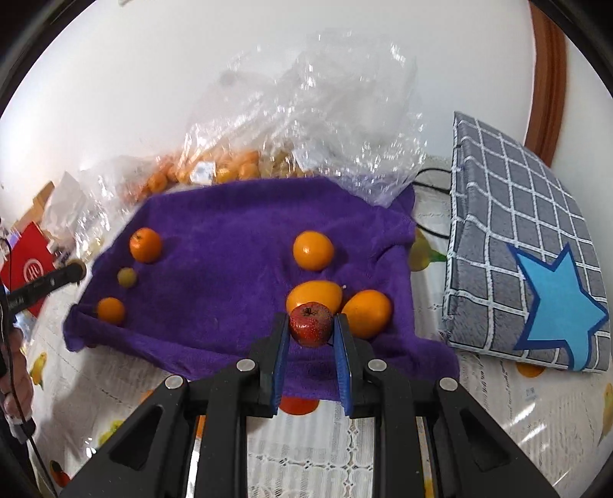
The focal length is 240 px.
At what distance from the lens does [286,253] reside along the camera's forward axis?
0.222 m

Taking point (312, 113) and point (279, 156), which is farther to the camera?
point (279, 156)

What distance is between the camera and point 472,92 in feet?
0.897

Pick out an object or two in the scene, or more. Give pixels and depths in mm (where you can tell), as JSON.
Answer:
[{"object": "blue star", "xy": [529, 253]}, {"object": "small red fruit", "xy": [311, 324], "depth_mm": 104}, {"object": "rounder orange", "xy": [313, 250], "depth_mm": 191}]

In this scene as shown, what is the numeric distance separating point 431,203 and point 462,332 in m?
0.180

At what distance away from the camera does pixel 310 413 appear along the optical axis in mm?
134

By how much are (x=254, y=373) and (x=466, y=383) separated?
0.150 m

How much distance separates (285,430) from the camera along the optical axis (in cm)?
12.6

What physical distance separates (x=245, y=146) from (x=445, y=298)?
34.3 cm

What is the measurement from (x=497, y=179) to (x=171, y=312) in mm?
380

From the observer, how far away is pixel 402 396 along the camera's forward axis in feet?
0.198

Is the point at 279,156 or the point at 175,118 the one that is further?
the point at 175,118

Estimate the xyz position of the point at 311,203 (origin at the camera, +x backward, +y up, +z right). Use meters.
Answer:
(-0.262, 0.064, 0.001)

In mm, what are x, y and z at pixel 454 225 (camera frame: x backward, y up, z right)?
(-198, 34, 141)

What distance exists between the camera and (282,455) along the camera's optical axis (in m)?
0.114

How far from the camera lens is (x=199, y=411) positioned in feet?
0.209

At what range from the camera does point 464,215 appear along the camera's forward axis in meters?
0.201

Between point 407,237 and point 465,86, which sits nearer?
point 407,237
